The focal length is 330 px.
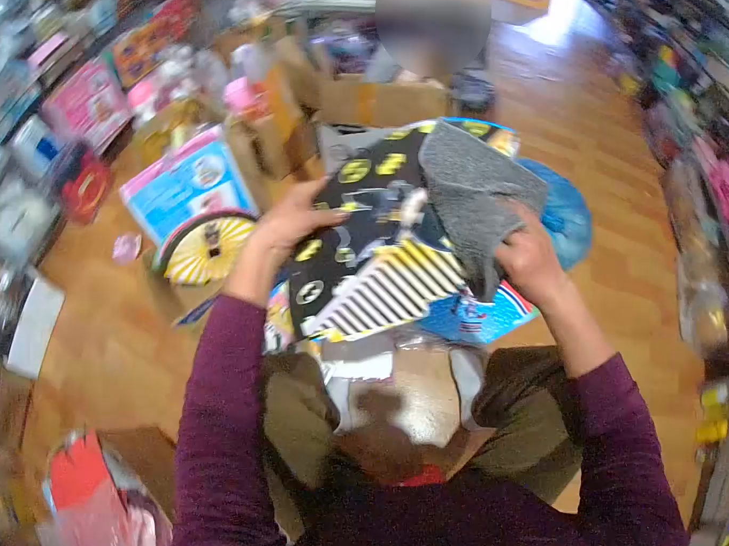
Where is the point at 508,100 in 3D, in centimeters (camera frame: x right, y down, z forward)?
(64.7, -79.0, 124.2)

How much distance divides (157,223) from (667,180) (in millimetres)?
1883

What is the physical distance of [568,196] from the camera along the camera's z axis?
877mm

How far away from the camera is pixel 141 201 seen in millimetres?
696

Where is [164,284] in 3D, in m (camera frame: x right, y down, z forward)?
(-0.592, 0.032, 0.840)

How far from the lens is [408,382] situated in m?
0.80

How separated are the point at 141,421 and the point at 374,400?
79.4cm

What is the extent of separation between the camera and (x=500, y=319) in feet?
2.71

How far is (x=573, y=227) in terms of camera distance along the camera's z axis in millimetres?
820

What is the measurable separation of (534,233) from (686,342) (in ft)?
3.41

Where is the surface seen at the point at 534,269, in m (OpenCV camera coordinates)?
(0.185, -0.004, 0.325)

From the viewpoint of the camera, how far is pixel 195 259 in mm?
871

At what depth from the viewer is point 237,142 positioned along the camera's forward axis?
83.4cm

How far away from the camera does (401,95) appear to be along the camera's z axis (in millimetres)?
837

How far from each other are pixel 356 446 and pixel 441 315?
1.349ft

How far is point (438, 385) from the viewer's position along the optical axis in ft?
2.60

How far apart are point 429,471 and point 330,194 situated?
62.1 centimetres
